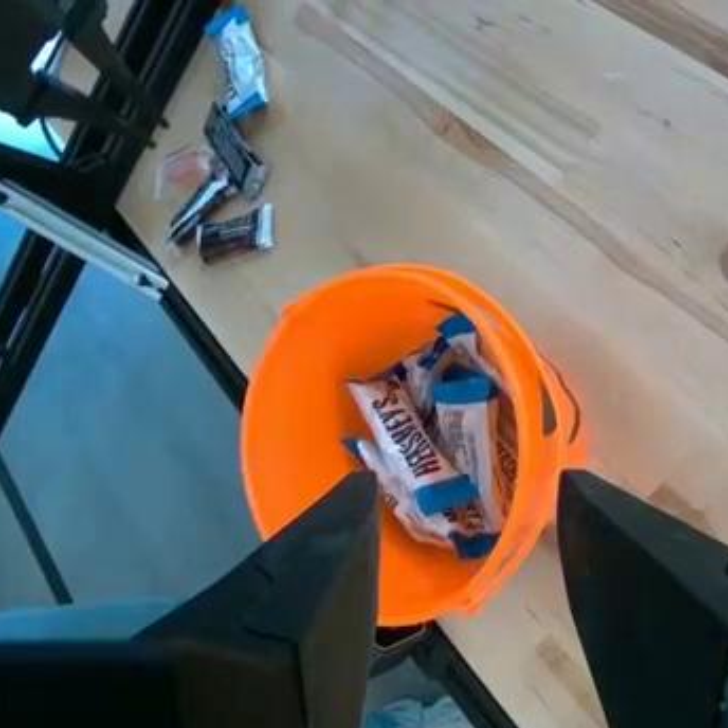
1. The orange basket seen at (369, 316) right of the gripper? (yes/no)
no
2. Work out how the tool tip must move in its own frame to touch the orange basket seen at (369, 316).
left by 3.2 centimeters; down by 3.2 centimeters; forward by 22.6 centimeters
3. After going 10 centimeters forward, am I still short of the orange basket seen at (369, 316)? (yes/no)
yes
